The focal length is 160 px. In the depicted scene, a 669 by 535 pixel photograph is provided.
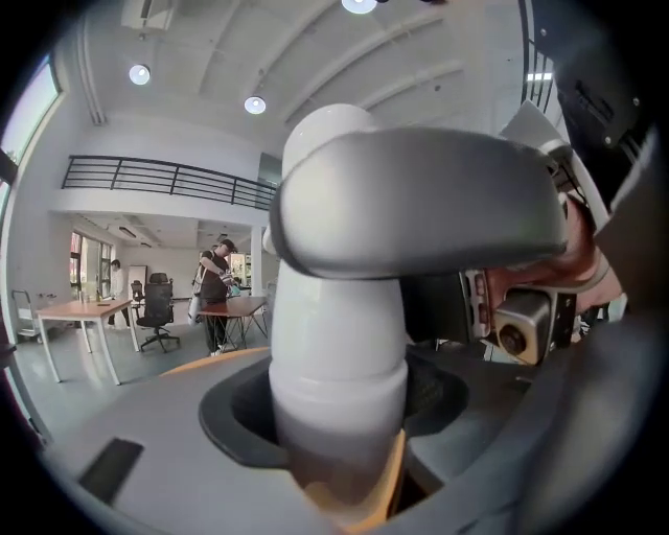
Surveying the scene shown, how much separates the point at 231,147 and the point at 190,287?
6.607 m

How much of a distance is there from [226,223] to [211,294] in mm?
3175

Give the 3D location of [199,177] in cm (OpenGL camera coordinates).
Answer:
(-377.5, 246.3, -327.2)

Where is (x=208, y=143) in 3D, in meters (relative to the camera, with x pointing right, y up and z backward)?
(-3.877, 3.755, -3.366)

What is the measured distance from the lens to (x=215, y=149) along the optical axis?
3.576 m

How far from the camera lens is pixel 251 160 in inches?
178.51

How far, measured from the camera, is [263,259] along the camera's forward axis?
8521mm

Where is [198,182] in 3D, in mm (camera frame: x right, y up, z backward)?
(-3840, 2338, -3333)

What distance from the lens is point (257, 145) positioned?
4595 mm

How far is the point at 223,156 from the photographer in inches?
149.00

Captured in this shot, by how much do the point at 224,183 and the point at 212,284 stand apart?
3.756 m

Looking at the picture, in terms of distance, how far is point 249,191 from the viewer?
459.0 cm

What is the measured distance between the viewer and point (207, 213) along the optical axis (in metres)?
3.561

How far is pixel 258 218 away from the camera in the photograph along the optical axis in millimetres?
4681

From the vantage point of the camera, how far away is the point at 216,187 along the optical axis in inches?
147.14

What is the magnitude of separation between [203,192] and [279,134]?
150.65 inches
